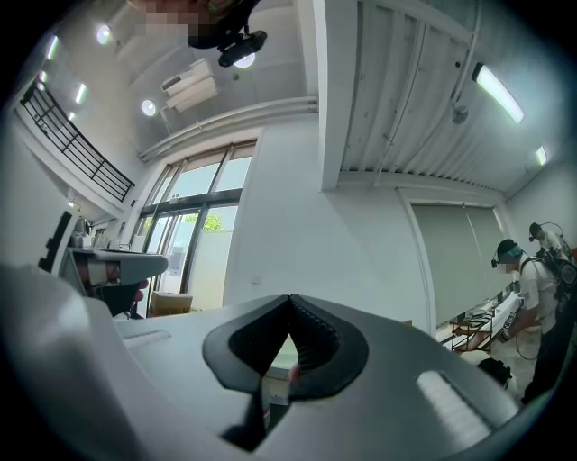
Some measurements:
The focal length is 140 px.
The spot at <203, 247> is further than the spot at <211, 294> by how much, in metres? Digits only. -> 0.34
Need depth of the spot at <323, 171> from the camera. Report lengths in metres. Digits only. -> 1.44
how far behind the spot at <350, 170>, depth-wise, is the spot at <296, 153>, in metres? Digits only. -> 0.45
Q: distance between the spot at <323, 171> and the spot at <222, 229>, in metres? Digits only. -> 1.76
